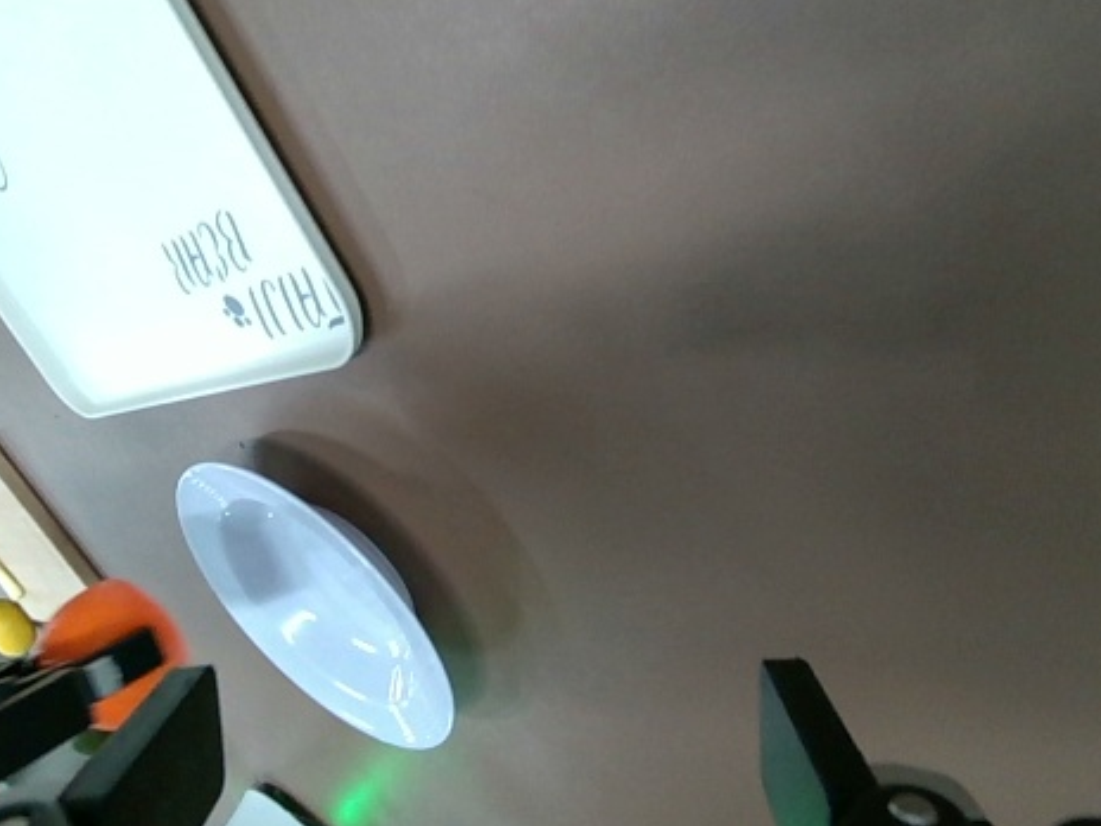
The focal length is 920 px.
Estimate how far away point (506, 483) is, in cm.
41.9
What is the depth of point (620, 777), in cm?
50.5
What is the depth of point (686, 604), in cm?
38.8
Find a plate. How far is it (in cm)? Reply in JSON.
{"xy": [307, 587], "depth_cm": 59.2}
